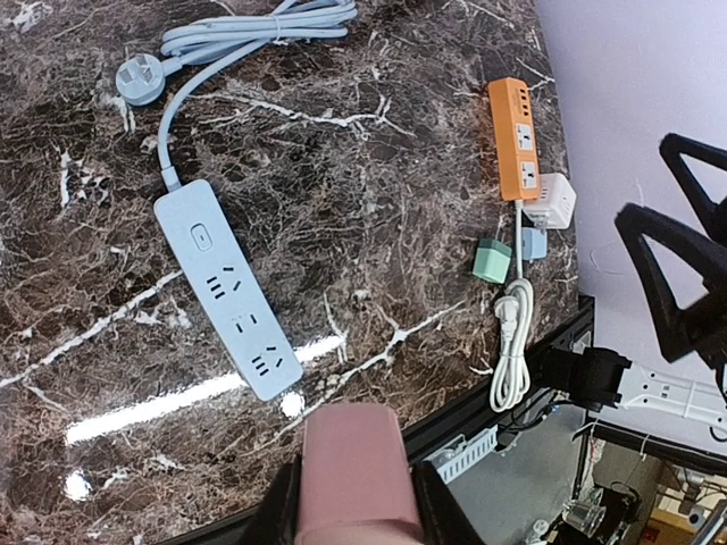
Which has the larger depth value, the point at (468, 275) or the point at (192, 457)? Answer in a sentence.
I'd go with the point at (468, 275).
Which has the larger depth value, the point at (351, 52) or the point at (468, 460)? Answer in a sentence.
I'd go with the point at (468, 460).
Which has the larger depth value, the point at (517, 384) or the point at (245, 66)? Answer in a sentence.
I'd go with the point at (517, 384).
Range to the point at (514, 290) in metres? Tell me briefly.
0.465 m, roughly.
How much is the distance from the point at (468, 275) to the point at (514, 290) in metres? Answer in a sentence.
I get 0.073 m.
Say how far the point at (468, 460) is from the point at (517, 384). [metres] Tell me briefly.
Close to 0.127 m.
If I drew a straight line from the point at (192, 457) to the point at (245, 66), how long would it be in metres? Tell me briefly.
Just about 0.330 m.
